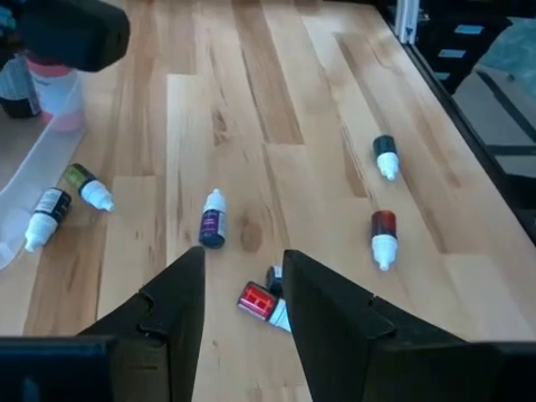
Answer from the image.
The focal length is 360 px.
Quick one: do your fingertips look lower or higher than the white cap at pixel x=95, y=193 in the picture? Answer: lower
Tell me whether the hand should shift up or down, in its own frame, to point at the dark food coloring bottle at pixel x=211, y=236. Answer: down
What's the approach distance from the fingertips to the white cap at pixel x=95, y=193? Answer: about 175mm
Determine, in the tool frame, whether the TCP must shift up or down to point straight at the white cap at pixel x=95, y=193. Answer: down
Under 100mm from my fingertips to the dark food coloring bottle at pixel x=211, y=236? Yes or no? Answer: no
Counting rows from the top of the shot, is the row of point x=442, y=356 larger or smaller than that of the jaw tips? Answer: larger
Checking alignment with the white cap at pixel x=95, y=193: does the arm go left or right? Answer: left
